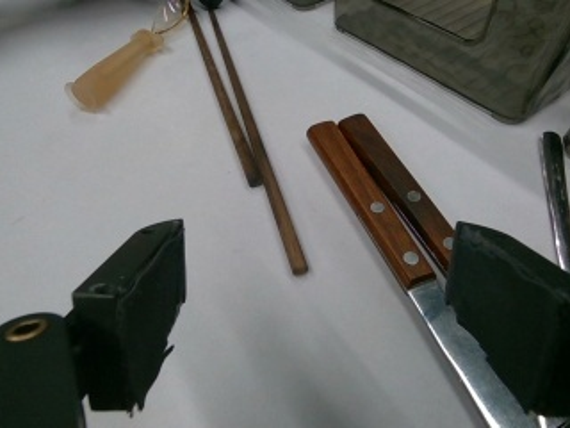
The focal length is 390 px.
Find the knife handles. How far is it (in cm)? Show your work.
Pixel: (378, 195)
Edge pixels: (354, 213), (383, 195)
Apparent size = sqrt((383 - 354)^2 + (213 - 195)^2) = 34 px
Physical size ≈ 1.5 cm
Depth = focal length * physical size / apparent size = 390 * 1.5 / 34 = 17.2 cm
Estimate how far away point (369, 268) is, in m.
0.159
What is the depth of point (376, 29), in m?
0.244
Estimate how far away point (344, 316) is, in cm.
14.7
